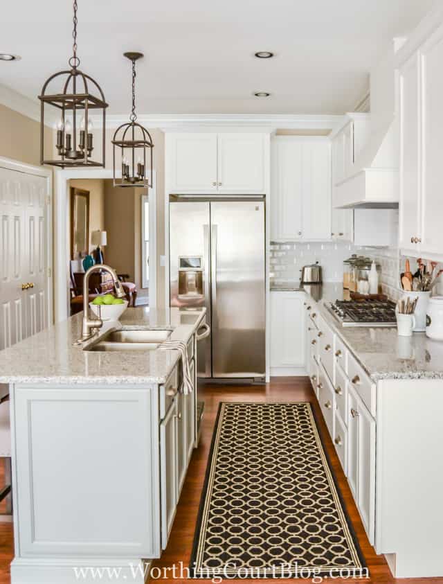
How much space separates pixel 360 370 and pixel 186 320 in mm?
1427

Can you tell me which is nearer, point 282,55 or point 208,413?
point 282,55

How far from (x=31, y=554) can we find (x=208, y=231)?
3.60 meters

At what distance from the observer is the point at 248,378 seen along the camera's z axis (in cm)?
566

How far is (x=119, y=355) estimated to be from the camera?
8.62 ft

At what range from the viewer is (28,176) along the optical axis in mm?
5340

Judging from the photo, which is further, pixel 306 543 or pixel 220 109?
pixel 220 109

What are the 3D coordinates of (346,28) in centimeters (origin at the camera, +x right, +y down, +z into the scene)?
(73, -153, 340)

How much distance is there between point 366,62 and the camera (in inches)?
159

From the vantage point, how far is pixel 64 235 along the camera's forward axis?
19.7 feet

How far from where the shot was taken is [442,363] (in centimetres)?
249

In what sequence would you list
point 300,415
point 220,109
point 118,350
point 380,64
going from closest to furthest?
point 118,350
point 380,64
point 300,415
point 220,109

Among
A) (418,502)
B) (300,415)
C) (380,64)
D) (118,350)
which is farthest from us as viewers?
(300,415)

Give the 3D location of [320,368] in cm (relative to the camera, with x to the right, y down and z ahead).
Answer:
(72, 56, 427)

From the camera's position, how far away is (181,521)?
290 centimetres

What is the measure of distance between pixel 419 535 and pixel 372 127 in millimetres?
2748

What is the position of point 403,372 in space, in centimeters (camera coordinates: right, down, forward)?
(72, 32, 232)

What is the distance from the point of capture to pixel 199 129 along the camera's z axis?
556cm

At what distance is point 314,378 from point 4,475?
8.13 ft

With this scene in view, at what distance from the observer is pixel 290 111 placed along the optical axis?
5.65 metres

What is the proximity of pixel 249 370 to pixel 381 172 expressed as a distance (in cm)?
278

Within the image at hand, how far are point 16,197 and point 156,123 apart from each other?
161 centimetres

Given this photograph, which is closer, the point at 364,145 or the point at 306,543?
the point at 306,543
